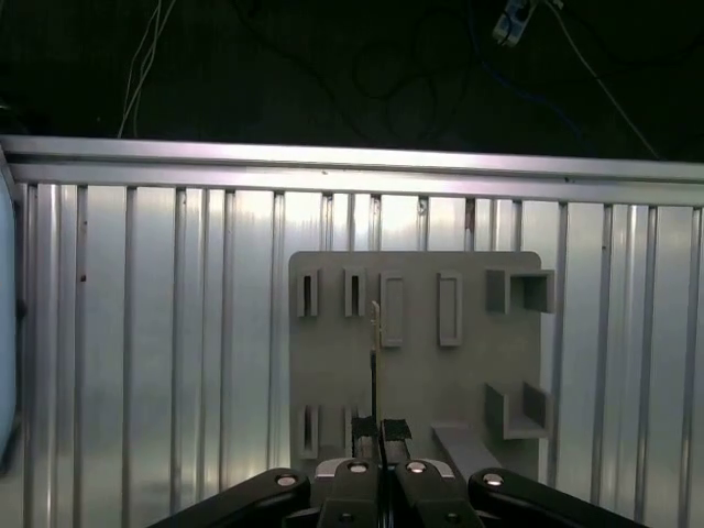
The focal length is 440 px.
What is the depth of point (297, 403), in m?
0.354
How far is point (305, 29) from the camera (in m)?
1.182
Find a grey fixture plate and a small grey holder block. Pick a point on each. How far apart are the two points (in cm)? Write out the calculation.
Grey fixture plate: pixel (455, 351), depth ≈ 35.7 cm
Small grey holder block: pixel (521, 415), depth ≈ 35.2 cm
Offset in the image plane ≈ 7.4 cm
Depth offset = 35.7 − 35.2 = 0.5 cm
Total distance = √(offset in the image plane² + depth offset²) = √(7.4² + 0.5²) = 7.4 cm
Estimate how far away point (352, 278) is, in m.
0.339
